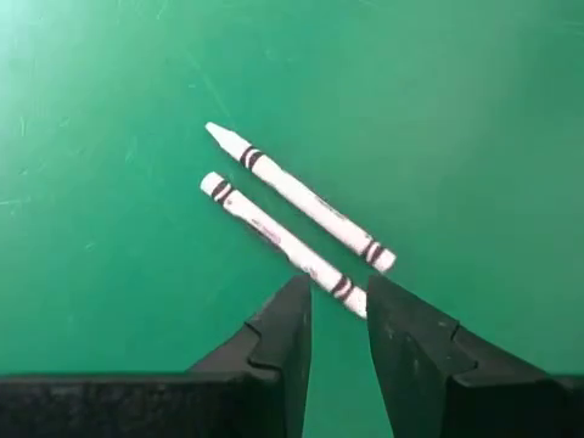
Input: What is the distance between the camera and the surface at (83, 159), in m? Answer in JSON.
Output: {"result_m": 0.170}
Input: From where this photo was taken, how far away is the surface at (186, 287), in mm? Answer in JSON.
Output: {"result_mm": 161}
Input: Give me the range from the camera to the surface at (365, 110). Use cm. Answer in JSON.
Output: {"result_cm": 16.0}
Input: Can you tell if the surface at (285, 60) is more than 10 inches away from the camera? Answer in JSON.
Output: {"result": false}
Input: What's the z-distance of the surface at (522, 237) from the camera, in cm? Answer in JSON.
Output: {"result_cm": 15.1}
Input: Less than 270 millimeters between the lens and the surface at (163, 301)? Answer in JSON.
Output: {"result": true}
